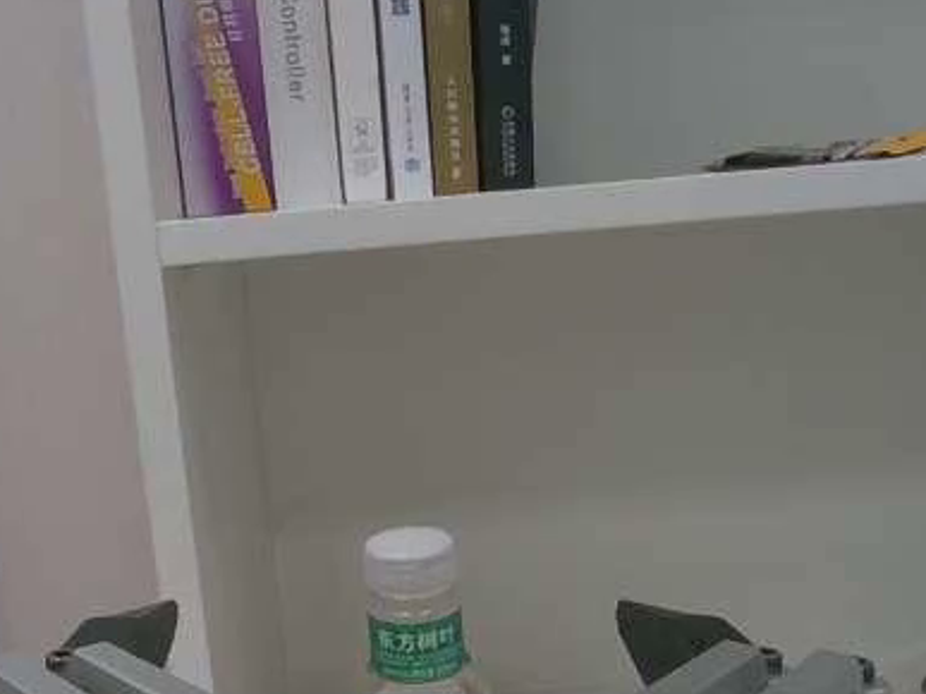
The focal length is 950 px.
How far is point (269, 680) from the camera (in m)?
0.579
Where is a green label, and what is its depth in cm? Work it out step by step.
Pixel: (407, 652)
Opposite edges: (373, 652), (466, 647)
Apparent span = √((466 − 373)² + (652 − 647)²) = 93 px
Actual span ≈ 4.0 cm
Depth = focal length × actual span / apparent span = 950 × 4.0 / 93 = 40.9 cm
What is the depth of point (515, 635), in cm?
66.2
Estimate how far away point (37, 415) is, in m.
0.651
